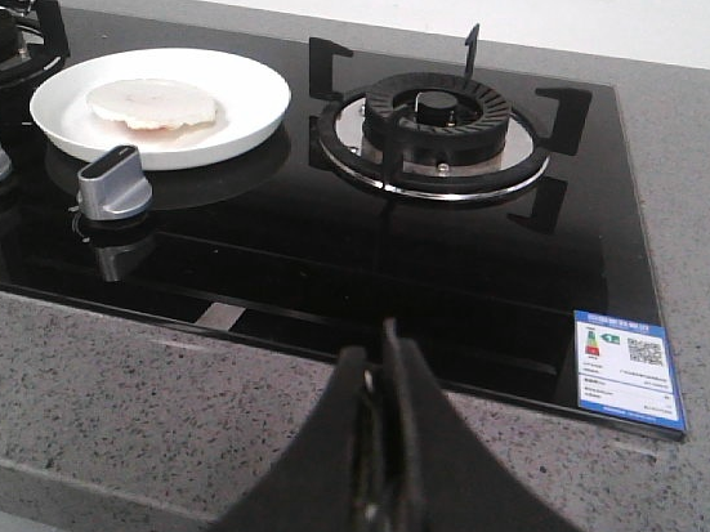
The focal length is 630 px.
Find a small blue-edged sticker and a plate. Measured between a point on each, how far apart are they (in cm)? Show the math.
Small blue-edged sticker: at (623, 356), depth ~ 31.6 cm
Plate: at (250, 93), depth ~ 51.7 cm
Offset in the image plane ~ 27.9 cm
Depth offset = 51.7 - 31.6 = 20.1 cm
Total distance = sqrt(offset in the image plane**2 + depth offset**2) = sqrt(27.9**2 + 20.1**2) = 34.4 cm
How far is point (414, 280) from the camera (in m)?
0.355
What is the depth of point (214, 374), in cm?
29.8
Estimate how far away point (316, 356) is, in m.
0.307
